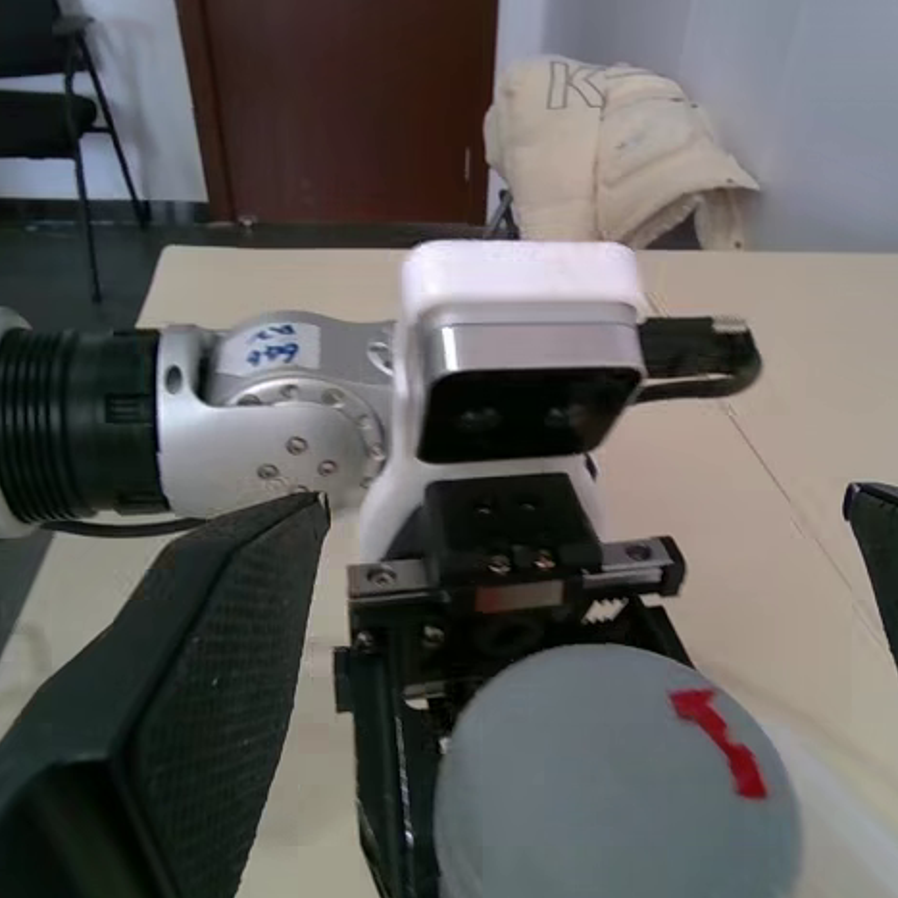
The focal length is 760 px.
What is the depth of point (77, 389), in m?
0.201
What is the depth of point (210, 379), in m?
0.211
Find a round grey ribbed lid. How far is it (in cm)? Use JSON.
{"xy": [579, 793], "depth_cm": 8.9}
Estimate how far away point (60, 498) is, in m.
0.208
